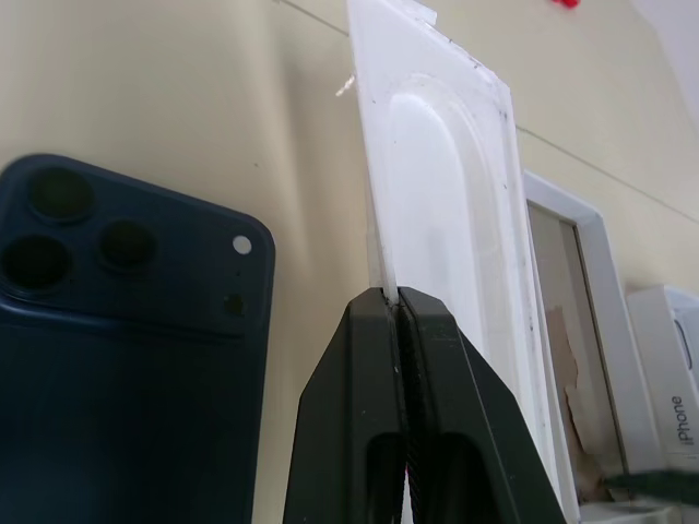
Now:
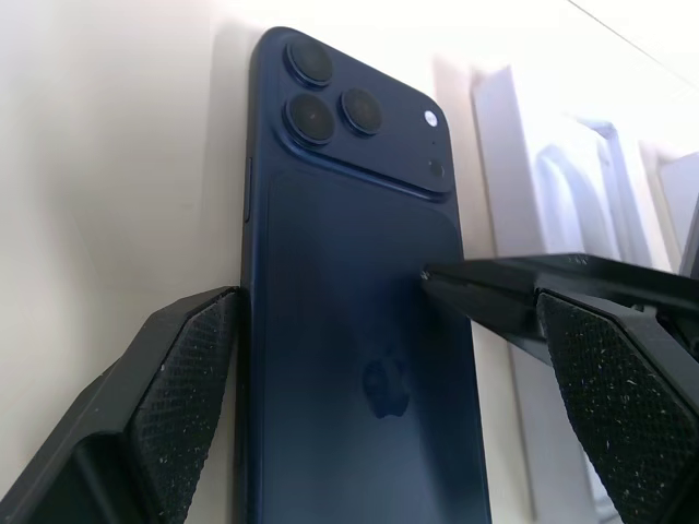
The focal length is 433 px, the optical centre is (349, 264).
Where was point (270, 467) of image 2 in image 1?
out of view
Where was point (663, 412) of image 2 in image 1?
on the gripper
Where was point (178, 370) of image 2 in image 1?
on the gripper
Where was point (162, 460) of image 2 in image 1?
on the gripper
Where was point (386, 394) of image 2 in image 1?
out of view
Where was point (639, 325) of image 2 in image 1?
on the gripper
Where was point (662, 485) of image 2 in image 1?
on the gripper
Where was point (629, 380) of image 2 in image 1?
on the gripper
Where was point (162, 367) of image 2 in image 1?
on the gripper
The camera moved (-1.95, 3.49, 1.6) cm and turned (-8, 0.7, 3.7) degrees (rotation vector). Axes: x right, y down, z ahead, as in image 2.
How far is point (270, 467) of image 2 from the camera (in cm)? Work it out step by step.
Match in image 1: out of view, so can't triangulate
Estimated depth ≈ 8.7 cm
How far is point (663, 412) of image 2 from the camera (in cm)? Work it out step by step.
Match in image 1: it moves with the camera, so can't triangulate
Estimated depth ≈ 6.0 cm
